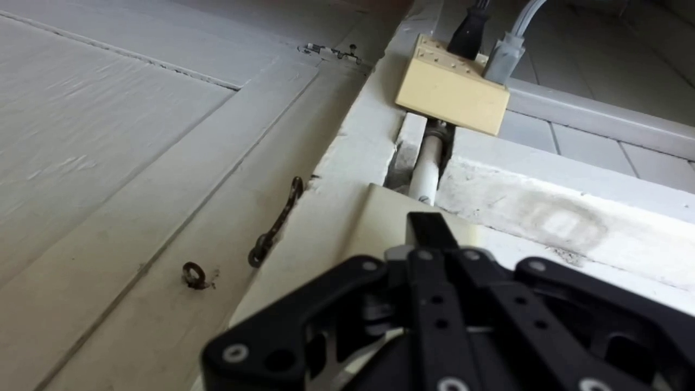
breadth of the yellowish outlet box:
8.5 cm
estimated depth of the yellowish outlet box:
31.7 cm
